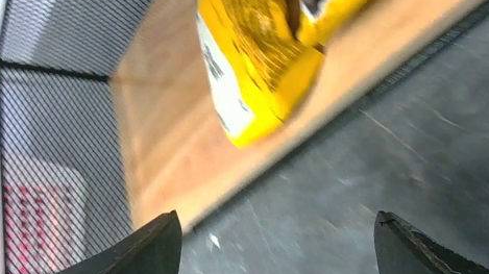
Query: How far should the end effector advance along its axis to be level with the yellow candy bag @ 263,66, in centimeters?
Result: 5.9 cm
Query: Which way, and how far, should the hand shift sideways to be centered on the yellow candy bag @ 263,66, in centimeters?
Result: 0.5 cm to the left
